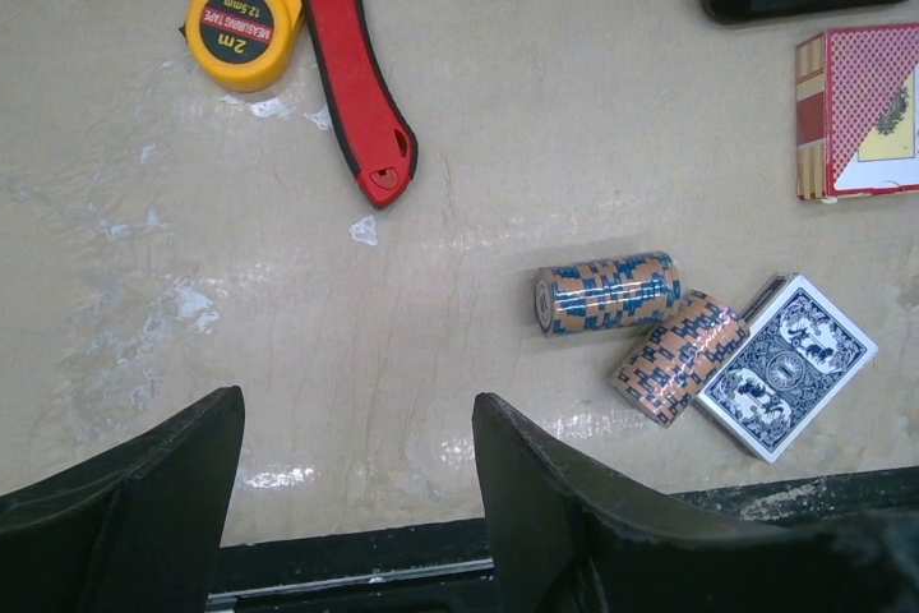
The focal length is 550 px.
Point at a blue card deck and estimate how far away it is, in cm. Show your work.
Location: (788, 365)
Endpoints: (721, 426), (833, 306)
Apparent size = √((833 - 721)² + (426 - 306)²) = 164 px
Actual size ≈ 9.2 cm
Depth = focal length × actual size / apparent size = 550 × 9.2 / 164 = 30.9 cm
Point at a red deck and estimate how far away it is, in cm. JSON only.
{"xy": [859, 113], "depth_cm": 29.8}
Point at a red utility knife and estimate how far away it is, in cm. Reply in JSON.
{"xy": [360, 97], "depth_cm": 29.6}
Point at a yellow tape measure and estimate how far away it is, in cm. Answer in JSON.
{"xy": [244, 35], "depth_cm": 29.3}
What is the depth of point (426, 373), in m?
0.33
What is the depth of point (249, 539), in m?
0.33
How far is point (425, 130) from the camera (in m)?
0.32
